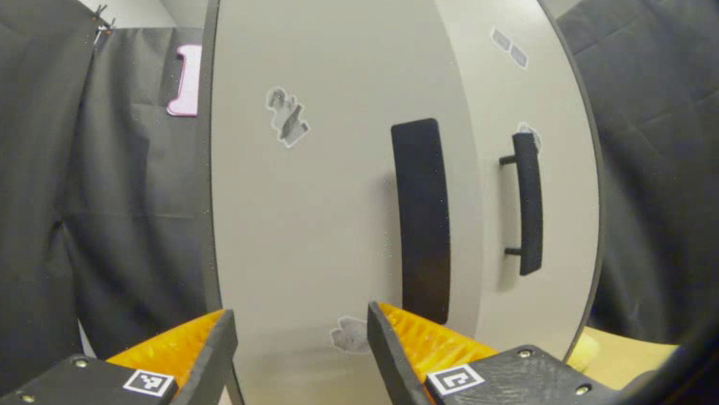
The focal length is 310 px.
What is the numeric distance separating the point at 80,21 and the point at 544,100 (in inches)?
55.06

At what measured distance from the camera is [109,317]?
619 mm

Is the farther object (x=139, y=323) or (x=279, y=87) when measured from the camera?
(x=139, y=323)

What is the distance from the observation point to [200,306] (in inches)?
28.89

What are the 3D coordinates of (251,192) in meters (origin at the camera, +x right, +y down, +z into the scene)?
(-0.104, -0.009, 0.284)

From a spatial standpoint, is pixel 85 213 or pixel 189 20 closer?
pixel 85 213

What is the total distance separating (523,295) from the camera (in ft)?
0.980

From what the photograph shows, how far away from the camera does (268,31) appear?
279 mm

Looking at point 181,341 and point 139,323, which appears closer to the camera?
point 181,341

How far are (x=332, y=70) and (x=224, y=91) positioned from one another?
0.124m

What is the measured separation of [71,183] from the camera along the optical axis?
1.992ft

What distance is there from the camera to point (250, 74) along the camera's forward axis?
282 mm

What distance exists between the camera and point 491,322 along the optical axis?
28.7cm

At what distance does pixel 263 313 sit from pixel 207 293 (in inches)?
2.74

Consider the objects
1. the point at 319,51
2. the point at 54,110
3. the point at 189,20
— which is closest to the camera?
the point at 319,51

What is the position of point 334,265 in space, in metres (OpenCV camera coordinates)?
(-0.021, 0.066, 0.275)

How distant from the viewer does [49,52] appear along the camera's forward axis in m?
0.453

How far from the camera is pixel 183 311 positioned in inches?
28.23

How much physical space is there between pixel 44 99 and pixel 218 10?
75.6 centimetres

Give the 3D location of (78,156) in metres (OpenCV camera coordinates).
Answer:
(-0.844, -0.123, 0.625)

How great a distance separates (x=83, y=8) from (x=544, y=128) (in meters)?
1.465

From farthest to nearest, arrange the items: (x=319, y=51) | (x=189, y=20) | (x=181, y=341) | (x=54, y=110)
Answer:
(x=189, y=20) > (x=54, y=110) > (x=319, y=51) > (x=181, y=341)

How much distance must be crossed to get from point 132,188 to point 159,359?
85.1 cm
